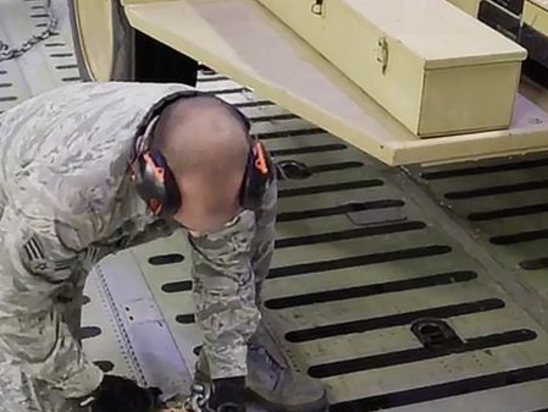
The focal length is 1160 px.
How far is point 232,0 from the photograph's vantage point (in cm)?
285

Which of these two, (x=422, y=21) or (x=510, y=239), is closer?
(x=422, y=21)

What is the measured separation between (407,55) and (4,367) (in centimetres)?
92

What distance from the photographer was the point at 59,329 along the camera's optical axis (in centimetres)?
203

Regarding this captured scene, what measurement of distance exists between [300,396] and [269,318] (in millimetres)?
368

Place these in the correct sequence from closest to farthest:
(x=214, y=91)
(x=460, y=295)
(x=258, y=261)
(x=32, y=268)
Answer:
1. (x=32, y=268)
2. (x=258, y=261)
3. (x=460, y=295)
4. (x=214, y=91)

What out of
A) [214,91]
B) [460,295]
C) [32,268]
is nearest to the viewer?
[32,268]

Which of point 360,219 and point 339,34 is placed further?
point 360,219

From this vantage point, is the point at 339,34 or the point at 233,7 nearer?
the point at 339,34

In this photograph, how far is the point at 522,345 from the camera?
2611mm

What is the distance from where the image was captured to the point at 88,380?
6.76 ft

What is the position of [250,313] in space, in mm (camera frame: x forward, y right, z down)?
(2166, -43, 201)

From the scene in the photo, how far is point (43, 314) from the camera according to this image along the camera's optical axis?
200 cm

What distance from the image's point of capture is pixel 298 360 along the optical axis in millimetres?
2550

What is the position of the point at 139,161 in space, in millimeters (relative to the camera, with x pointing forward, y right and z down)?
(1744, -202, -66)

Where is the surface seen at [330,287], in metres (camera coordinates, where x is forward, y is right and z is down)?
(2.82, 0.14, 0.20)

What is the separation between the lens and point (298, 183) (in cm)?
332

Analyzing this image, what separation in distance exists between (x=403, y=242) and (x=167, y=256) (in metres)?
0.61

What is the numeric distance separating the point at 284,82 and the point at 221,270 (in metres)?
0.45

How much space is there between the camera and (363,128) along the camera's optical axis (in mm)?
2122

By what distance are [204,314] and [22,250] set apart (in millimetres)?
408

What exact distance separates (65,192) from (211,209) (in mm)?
279

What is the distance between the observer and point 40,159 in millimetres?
1905
